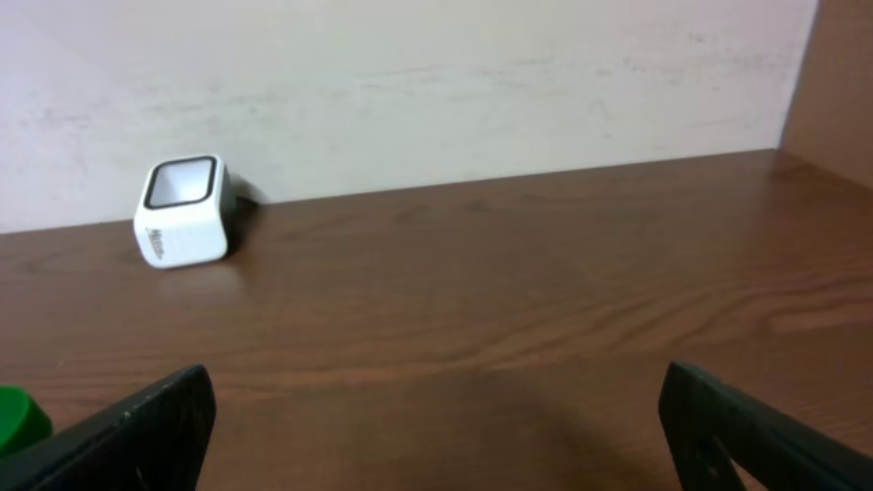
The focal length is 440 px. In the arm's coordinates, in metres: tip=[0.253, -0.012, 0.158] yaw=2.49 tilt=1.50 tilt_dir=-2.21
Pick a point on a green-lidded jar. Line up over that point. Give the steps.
Green-lidded jar: at (25, 423)
Going straight down, the gripper lands: below the picture
Gap right in the picture ~ -0.235 m
Gap up in the picture ~ 0.095 m
Picture right, in the arm's axes = (cos(yaw), sin(yaw)) = (cos(2.49), sin(2.49)) = (-0.795, 0.606)
Picture up, in the arm's axes = (-sin(yaw), cos(yaw)) = (-0.606, -0.795)
Move = gap right * picture right + gap up * picture up = -0.235 * (-0.795, 0.606) + 0.095 * (-0.606, -0.795) = (0.129, -0.218) m
Target = tip + move = (0.253, -0.012) + (0.129, -0.218) = (0.382, -0.230) m
Length of the move = sqrt(0.129**2 + (-0.218)**2) = 0.253 m
Lined up already (within 0.02 m)? 0.253 >= 0.02, so no
